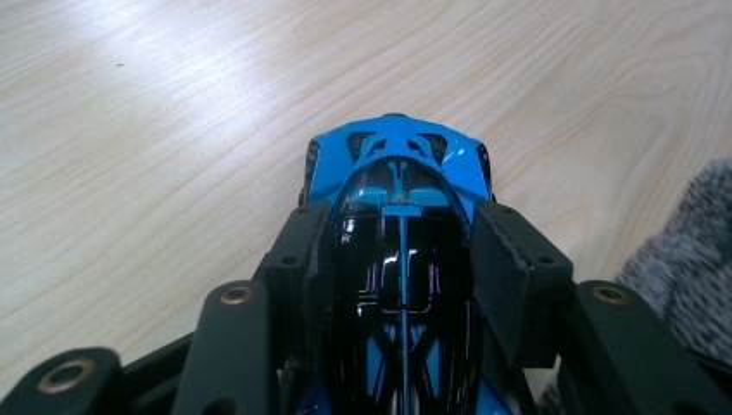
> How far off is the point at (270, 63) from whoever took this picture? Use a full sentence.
From where the picture was taken, the point at (270, 63) is about 8.0 in away.
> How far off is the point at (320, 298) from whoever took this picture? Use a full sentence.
From where the picture was taken, the point at (320, 298) is about 3.1 in away.
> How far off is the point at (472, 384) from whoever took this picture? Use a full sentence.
From where the picture was taken, the point at (472, 384) is about 3.1 in away.
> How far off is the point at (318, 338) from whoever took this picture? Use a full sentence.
From where the picture was taken, the point at (318, 338) is about 3.1 in away.
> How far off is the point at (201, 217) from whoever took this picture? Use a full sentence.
From where the picture was taken, the point at (201, 217) is about 5.9 in away.
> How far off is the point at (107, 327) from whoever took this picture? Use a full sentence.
From where the picture was taken, the point at (107, 327) is about 4.9 in away.
